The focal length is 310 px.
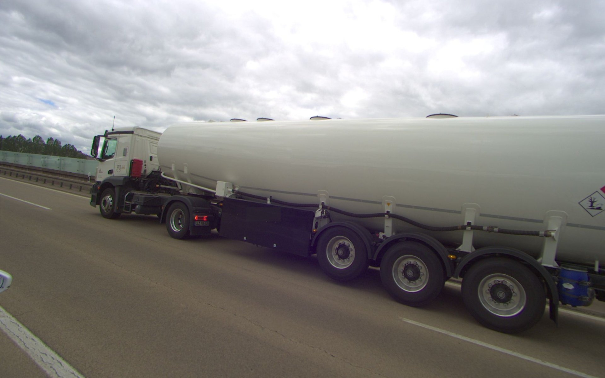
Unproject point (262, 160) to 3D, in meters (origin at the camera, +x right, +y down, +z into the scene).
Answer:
(-0.94, -0.81, 7.13)

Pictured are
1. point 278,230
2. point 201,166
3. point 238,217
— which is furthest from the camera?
point 201,166

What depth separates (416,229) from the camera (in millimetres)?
5727

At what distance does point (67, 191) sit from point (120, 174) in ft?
41.0

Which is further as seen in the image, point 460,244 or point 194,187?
point 194,187

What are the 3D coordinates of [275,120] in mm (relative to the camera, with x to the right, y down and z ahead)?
(-740, -1927, 8072)

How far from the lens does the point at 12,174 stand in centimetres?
2583

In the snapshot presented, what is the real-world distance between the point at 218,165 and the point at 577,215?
7.12 meters

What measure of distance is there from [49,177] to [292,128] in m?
22.1

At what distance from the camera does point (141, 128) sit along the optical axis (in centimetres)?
977

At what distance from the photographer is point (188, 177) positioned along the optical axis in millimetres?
8970

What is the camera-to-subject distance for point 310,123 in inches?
278

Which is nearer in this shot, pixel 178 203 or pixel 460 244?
pixel 460 244

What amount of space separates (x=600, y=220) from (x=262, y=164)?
587 cm

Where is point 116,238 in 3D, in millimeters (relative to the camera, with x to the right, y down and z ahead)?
(-4484, 946, 7439)

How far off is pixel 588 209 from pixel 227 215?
23.7ft

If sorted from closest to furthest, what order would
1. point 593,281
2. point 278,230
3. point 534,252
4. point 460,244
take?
point 593,281, point 534,252, point 460,244, point 278,230

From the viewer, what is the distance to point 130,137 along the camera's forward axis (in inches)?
393

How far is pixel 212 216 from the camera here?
787cm

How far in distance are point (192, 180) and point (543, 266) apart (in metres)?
8.55

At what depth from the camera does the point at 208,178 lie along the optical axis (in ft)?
27.6

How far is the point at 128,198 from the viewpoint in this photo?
380 inches
